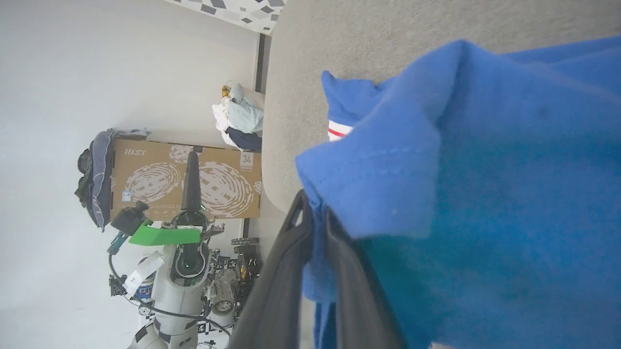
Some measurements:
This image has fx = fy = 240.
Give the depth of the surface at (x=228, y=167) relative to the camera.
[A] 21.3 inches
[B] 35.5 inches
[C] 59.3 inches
[C] 59.3 inches
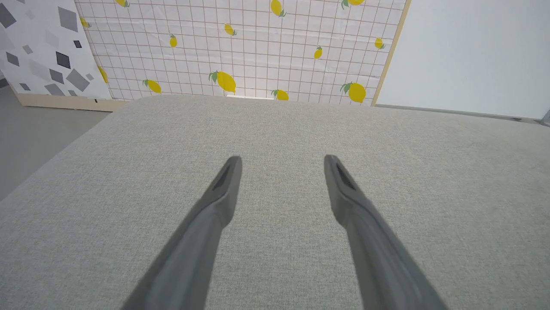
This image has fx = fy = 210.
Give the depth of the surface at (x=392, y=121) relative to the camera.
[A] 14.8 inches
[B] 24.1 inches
[A] 14.8 inches
